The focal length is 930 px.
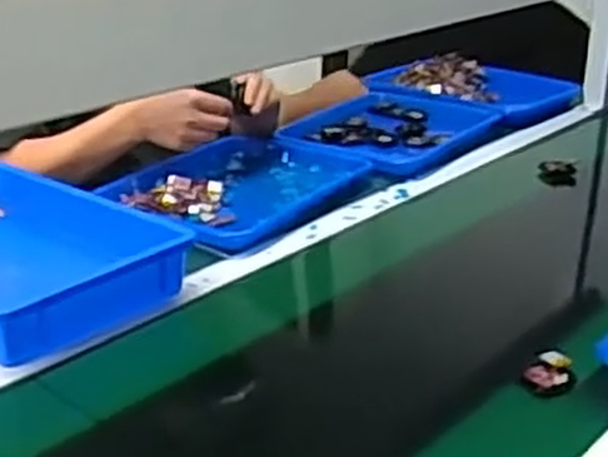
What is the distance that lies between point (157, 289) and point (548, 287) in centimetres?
106.5

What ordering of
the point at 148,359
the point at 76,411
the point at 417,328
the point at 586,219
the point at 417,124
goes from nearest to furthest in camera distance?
the point at 76,411 → the point at 148,359 → the point at 417,124 → the point at 586,219 → the point at 417,328

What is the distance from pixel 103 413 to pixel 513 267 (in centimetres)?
124.4

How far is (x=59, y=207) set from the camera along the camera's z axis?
3.650 ft

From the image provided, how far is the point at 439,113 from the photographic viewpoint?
5.044 feet

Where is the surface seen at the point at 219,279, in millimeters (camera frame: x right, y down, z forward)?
(-89, 54, 981)

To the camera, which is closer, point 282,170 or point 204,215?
point 204,215

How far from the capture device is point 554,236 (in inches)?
69.68

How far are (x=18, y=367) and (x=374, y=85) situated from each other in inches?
39.02

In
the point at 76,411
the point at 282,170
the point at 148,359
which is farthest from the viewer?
the point at 282,170

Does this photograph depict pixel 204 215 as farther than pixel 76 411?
Yes

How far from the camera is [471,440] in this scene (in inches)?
29.57

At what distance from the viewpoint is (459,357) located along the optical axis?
6.612ft

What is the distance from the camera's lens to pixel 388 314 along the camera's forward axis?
2.197 meters

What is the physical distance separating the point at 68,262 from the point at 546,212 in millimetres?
988

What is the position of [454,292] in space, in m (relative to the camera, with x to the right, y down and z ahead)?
(0.318, 0.134, 2.011)

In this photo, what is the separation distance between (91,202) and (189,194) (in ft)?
0.409

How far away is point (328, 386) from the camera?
94.12 inches

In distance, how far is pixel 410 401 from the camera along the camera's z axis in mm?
2159

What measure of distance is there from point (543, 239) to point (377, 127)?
502 mm

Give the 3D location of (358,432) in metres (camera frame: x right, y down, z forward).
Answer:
(0.130, 0.492, 2.297)

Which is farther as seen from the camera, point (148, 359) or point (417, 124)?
point (417, 124)

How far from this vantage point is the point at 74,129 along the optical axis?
1176mm
